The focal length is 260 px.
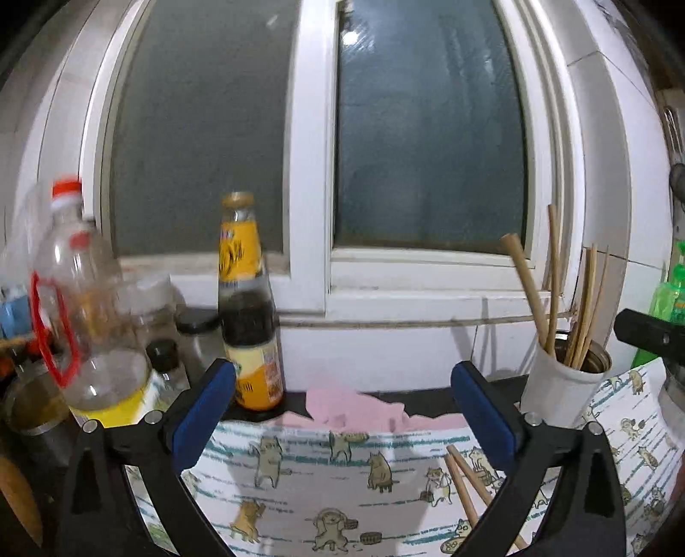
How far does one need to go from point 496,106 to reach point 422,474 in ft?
1.696

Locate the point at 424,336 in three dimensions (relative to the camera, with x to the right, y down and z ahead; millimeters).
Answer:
(106, 65, 317)

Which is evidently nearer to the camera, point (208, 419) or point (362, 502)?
point (208, 419)

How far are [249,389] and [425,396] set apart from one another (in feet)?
0.747

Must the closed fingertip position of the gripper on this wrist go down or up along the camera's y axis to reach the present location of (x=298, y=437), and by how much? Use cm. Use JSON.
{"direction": "down", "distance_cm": 11.4}

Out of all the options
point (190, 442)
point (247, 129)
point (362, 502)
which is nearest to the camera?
point (190, 442)

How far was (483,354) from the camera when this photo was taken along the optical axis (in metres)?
0.326

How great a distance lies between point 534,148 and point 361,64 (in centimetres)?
31.3

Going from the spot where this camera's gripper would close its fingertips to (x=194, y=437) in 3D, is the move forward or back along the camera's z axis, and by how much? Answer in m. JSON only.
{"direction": "back", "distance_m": 0.066}

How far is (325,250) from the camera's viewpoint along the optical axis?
29.5cm

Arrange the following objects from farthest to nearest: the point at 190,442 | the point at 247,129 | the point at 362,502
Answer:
1. the point at 247,129
2. the point at 362,502
3. the point at 190,442

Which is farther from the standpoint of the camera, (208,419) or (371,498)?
(371,498)

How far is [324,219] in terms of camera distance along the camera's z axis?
11.23 inches

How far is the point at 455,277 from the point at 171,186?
438 mm

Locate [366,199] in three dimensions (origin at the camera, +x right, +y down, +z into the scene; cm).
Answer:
(3.6, -12.0, 35.5)

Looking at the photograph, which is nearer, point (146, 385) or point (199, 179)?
point (146, 385)

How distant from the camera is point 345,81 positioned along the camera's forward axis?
29.8cm

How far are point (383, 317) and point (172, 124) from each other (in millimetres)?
407

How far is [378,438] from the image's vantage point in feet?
0.761

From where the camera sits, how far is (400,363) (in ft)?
1.066

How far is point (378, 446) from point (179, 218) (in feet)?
1.255

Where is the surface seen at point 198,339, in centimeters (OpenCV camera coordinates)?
(-15.8, 6.1, 25.8)

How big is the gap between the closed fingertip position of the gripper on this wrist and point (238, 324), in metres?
0.154

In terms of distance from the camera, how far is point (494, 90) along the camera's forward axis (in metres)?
0.287

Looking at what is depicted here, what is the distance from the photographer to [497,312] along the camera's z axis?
12.71 inches

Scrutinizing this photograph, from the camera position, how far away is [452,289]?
0.358 metres

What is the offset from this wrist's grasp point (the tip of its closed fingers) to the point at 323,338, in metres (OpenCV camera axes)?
(-0.021, 0.031, 0.186)
